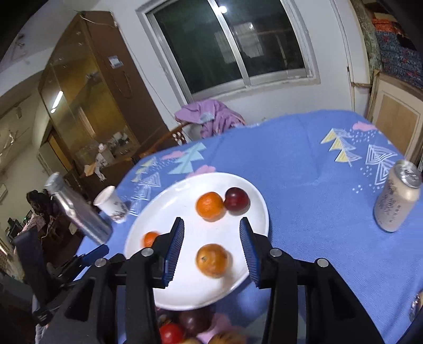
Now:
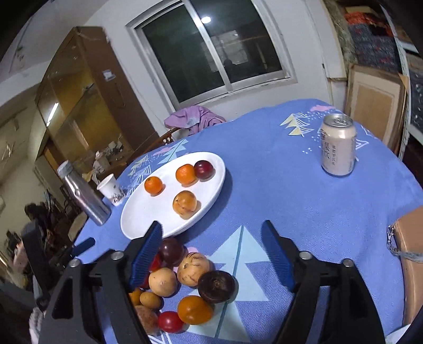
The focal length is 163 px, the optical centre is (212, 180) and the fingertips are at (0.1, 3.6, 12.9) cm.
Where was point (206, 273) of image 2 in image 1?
out of view
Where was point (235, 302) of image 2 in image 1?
out of view
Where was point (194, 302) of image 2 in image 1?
out of view
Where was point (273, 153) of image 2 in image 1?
[320, 186]
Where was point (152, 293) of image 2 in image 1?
out of view
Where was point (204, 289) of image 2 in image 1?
out of view
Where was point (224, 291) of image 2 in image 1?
out of view
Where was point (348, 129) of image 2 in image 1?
[415, 190]
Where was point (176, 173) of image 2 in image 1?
[197, 204]
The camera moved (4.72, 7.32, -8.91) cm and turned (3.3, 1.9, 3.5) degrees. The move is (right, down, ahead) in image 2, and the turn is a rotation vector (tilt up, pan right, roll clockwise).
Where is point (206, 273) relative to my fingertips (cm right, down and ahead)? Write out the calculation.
Same point in image 1: out of view, so can't triangulate
Depth ≈ 16.4 cm
Right of the camera ≈ -0.7 cm
Down from the camera ≈ 10.6 cm
Offset = (right, down, depth) - fingertips = (-0.7, 10.6, 16.4) - (0.1, 3.6, 12.9) = (-0.8, 7.0, 3.5) cm
Between the fingers? no
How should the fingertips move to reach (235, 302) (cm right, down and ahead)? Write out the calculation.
Same point in image 1: out of view, so can't triangulate
Depth ≈ 14.8 cm
Right of the camera ≈ 2.6 cm
Down from the camera ≈ 14.0 cm
Offset = (right, down, depth) - fingertips = (2.6, 14.0, 14.8) - (0.1, 3.6, 12.9) = (2.5, 10.4, 1.9) cm
Between the fingers? no
